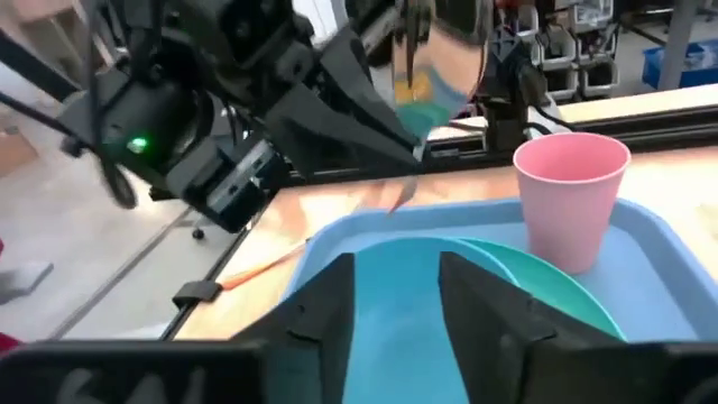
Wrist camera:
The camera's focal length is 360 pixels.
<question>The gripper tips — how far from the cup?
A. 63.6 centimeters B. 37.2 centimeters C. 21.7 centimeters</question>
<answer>C</answer>
